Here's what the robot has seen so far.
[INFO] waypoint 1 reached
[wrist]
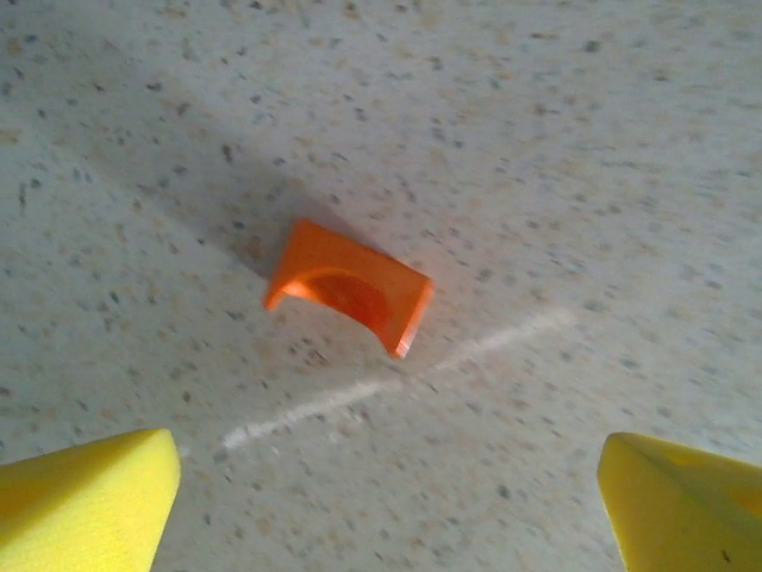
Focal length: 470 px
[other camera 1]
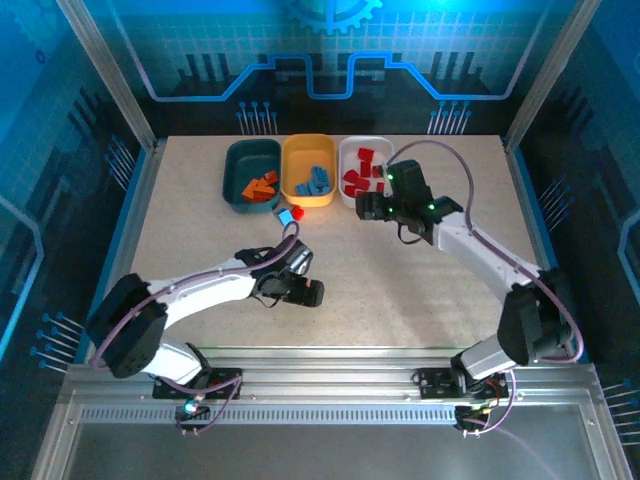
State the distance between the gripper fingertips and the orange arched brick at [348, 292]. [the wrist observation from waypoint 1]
4.5 cm
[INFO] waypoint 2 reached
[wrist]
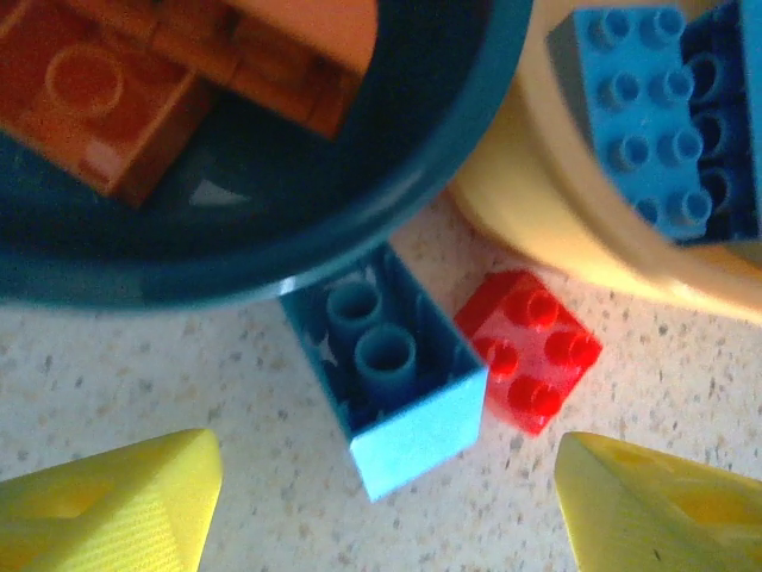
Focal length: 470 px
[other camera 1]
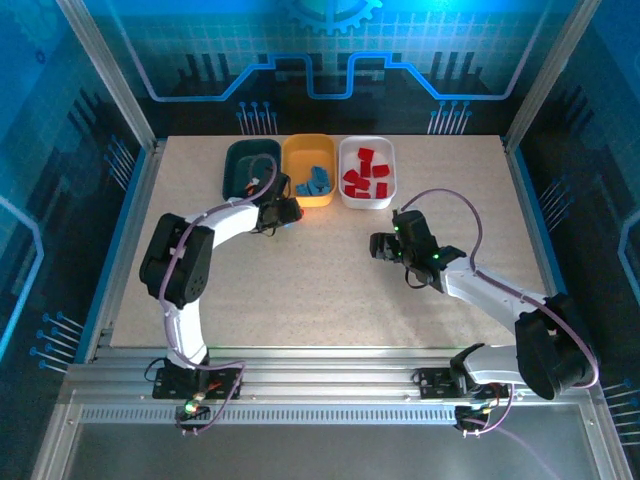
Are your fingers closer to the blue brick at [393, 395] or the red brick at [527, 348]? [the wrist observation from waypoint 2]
the blue brick
